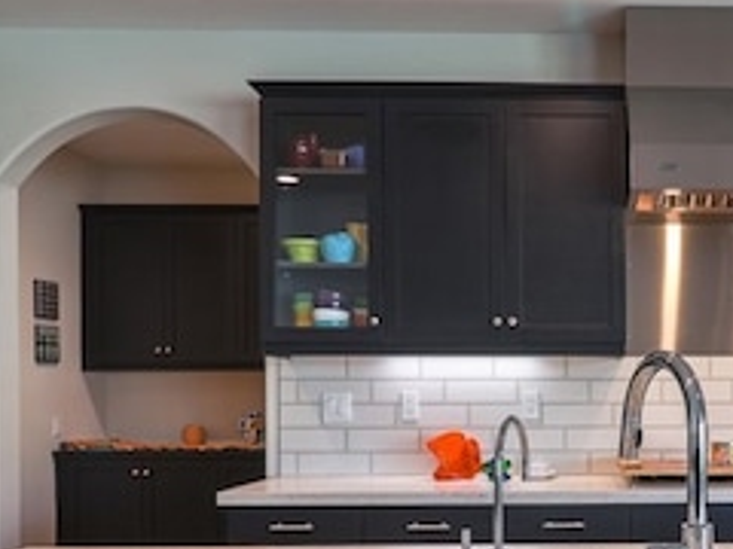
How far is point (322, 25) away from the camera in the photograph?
392 cm

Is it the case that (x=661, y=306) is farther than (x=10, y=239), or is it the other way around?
(x=10, y=239)

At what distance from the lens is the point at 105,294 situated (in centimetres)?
623

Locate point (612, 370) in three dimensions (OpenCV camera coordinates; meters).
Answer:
(0.98, 0.38, 3.63)

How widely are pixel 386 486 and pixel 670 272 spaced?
141 centimetres

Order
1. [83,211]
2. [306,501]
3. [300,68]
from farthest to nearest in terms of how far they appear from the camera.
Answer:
[83,211]
[300,68]
[306,501]

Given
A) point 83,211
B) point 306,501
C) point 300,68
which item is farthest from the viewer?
point 83,211

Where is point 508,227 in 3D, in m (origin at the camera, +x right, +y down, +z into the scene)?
(0.54, -0.18, 3.52)

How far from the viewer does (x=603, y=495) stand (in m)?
3.00

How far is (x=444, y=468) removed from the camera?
3544 millimetres

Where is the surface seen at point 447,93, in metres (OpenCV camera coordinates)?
(0.32, -0.66, 3.61)

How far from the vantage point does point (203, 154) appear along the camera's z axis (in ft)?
20.0

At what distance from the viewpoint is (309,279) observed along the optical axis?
3.78 metres

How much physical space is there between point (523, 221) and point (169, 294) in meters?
3.16

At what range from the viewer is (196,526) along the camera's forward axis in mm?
5473

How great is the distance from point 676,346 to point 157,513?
3.23 m

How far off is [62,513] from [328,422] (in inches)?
95.6

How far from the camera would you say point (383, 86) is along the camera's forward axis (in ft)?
12.0

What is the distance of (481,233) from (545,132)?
0.44 m

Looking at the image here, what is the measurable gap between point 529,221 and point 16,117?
6.78 ft

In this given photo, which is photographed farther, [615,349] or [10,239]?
[10,239]

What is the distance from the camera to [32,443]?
213 inches
